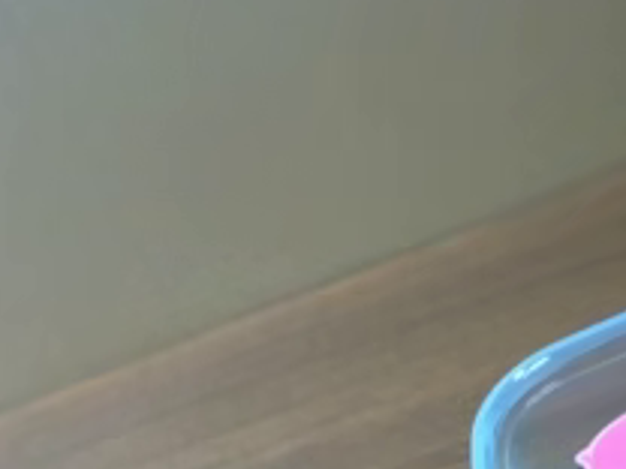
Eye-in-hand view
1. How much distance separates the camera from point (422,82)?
Approximately 23.5 inches.
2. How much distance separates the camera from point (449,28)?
Approximately 22.9 inches.
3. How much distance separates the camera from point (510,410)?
Approximately 12.6 inches.
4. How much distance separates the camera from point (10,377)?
Approximately 27.9 inches.
